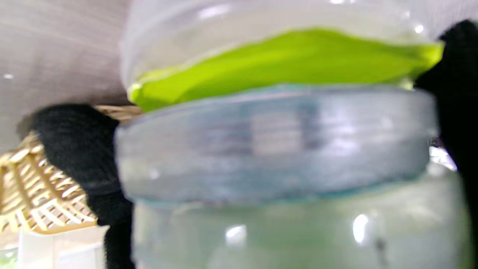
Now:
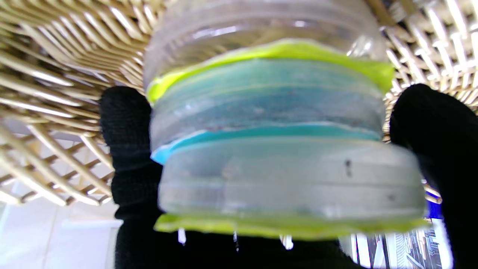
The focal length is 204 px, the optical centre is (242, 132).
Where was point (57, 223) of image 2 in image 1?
[55, 254]
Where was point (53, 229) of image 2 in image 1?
[53, 258]
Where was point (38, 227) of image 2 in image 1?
[43, 259]
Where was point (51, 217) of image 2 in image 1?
[50, 251]
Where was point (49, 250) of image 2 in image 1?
out of view
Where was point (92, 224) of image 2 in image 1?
[80, 248]
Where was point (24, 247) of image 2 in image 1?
out of view
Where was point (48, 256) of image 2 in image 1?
out of view
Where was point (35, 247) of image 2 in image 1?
out of view
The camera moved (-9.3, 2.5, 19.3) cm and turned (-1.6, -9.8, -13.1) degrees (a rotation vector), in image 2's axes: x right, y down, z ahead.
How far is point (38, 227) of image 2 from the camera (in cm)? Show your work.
Match in image 1: (43, 259)
Lens distortion: too large to triangulate
Estimated depth ~ 25.5 cm
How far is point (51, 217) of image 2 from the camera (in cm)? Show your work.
Match in image 1: (50, 251)
Lens distortion: too large to triangulate
Estimated depth ~ 26.5 cm
